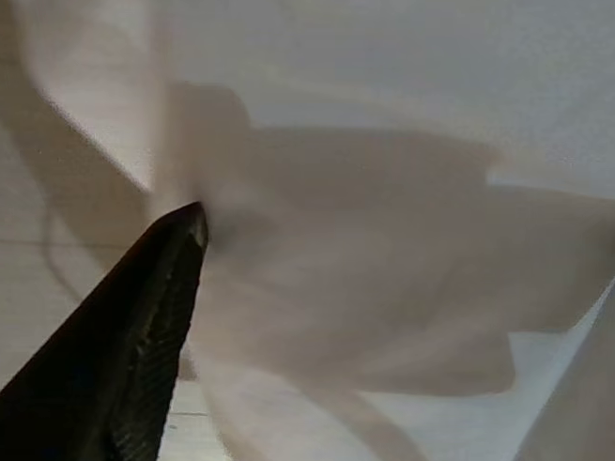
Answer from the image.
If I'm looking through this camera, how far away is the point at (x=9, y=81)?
695 mm
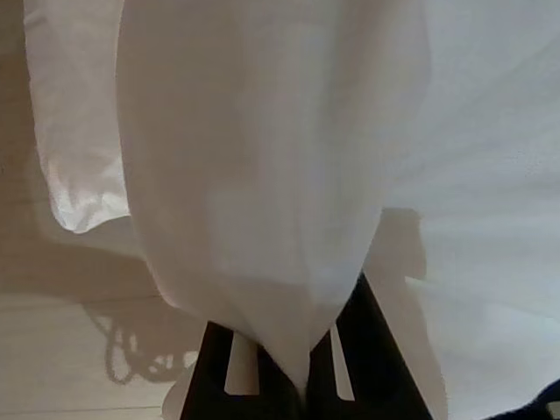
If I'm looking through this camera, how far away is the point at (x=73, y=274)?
1016 mm
